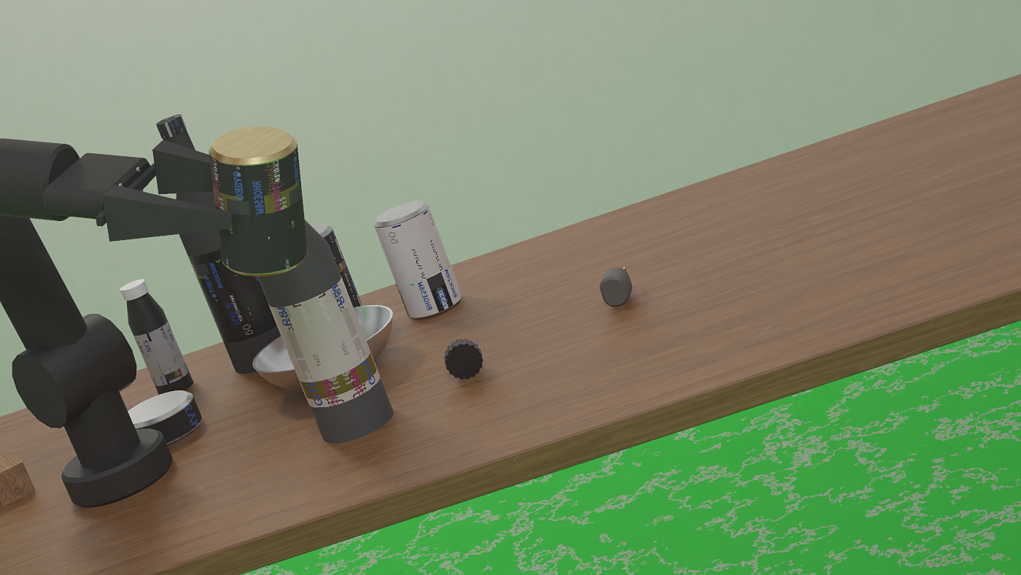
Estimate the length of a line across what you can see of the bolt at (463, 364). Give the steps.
True size ~ 4.0 cm
Edges: (463, 339), (463, 378)
Size in pixels = 378 - 339 = 39 px
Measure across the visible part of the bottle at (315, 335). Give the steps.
True size ~ 7.4 cm
Edges: (286, 347), (356, 319)
Size in pixels = sqrt((356 - 286)**2 + (347 - 319)**2) = 75 px
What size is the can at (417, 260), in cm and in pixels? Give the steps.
True size ~ 13.2 cm
Edges: (397, 205), (438, 315)
Size in pixels = sqrt((438 - 397)**2 + (315 - 205)**2) = 117 px
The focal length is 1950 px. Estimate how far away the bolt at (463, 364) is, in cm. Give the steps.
Distance from the camera = focal length * true size / size in pixels = 1950 * 4.0 / 39 = 200.0 cm
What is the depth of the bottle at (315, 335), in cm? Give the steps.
Distance from the camera = focal length * true size / size in pixels = 1950 * 7.4 / 75 = 192.4 cm
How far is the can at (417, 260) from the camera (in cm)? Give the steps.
Distance from the camera = focal length * true size / size in pixels = 1950 * 13.2 / 117 = 220.0 cm
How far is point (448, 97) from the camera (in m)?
4.243
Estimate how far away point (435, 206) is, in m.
4.337
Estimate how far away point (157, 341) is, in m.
2.235
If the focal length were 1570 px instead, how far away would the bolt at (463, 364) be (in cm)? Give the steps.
Distance from the camera = focal length * true size / size in pixels = 1570 * 4.0 / 39 = 161.0 cm
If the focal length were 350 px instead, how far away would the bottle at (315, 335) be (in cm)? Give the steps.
Distance from the camera = focal length * true size / size in pixels = 350 * 7.4 / 75 = 34.5 cm
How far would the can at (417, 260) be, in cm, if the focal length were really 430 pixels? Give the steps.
Distance from the camera = focal length * true size / size in pixels = 430 * 13.2 / 117 = 48.5 cm
